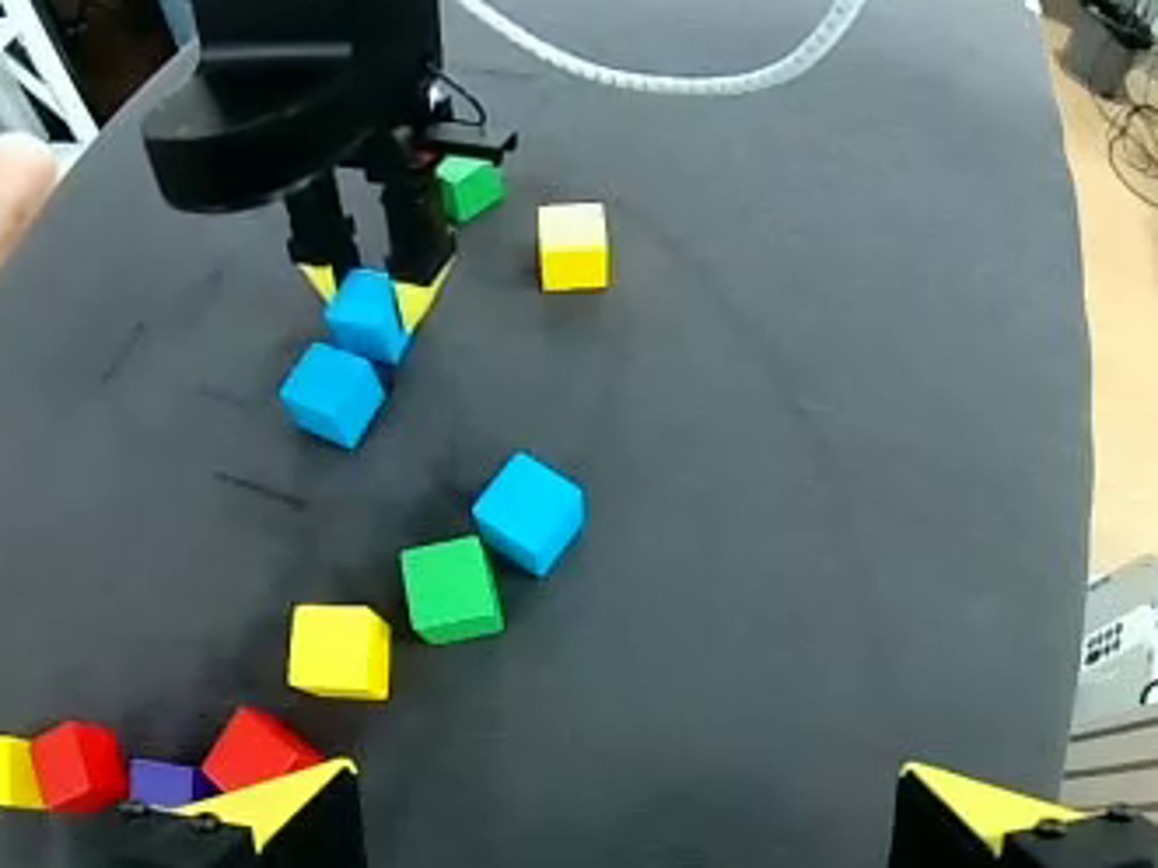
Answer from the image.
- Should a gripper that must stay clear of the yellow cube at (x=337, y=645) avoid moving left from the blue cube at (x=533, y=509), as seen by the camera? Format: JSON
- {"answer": "yes"}
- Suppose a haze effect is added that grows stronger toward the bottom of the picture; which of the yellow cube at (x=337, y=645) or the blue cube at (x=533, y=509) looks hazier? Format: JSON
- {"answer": "the yellow cube"}
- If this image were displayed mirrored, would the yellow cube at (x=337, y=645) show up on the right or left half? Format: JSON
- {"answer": "right"}
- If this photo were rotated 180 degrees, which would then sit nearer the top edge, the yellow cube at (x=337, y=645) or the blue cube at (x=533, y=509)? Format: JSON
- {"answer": "the yellow cube"}
